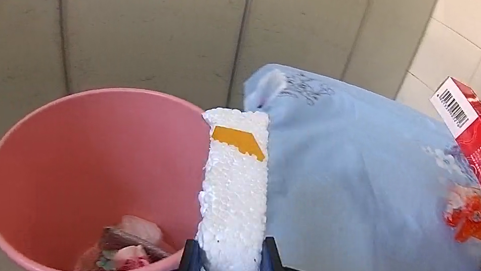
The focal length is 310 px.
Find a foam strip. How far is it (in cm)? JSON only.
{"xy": [234, 186], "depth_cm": 13.3}
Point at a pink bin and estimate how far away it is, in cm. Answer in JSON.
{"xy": [97, 156], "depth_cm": 34.1}
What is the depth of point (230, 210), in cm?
12.6
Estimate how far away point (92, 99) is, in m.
0.305
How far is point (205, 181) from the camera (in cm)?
13.3
